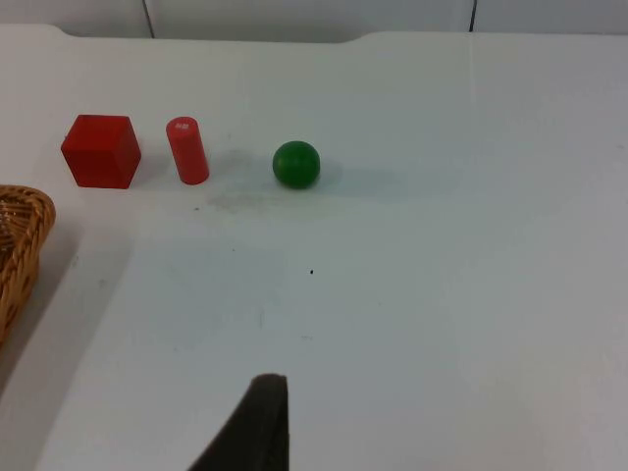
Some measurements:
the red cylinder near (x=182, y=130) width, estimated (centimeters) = 3
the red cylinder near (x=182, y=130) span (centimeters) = 6
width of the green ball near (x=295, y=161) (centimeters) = 4
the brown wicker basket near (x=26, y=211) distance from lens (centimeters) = 48
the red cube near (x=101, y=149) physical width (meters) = 0.07
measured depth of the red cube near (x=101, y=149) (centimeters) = 54
